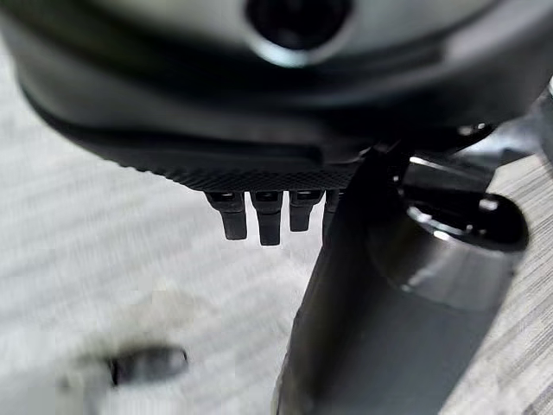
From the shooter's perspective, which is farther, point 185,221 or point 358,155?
point 185,221

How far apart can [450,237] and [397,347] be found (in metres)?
0.029

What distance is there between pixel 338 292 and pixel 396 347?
1.8 centimetres

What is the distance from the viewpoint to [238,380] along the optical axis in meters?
0.535

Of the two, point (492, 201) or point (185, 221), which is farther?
point (185, 221)

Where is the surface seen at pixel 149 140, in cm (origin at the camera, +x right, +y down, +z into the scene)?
(-3.3, -1.8, 6.1)

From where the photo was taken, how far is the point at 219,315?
564 mm

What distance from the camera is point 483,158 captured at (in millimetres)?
61

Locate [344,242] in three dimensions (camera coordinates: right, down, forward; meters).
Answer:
(0.014, 0.007, 0.068)

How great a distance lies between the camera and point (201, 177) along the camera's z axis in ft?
0.271

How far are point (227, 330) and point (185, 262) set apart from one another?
0.174 meters

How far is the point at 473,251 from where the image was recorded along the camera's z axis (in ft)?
0.178

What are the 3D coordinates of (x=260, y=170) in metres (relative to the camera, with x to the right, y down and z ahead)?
(-0.008, -0.013, 0.075)

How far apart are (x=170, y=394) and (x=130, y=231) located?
0.340 m

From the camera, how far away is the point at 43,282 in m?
0.519

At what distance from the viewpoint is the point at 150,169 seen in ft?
0.252

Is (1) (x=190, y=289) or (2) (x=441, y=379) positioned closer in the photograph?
(2) (x=441, y=379)

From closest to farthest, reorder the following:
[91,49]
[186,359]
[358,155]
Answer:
1. [91,49]
2. [358,155]
3. [186,359]

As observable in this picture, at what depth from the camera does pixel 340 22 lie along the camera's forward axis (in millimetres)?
42

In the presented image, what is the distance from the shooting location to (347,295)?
0.216ft

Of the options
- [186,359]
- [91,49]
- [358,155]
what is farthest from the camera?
[186,359]

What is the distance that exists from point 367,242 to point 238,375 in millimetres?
586
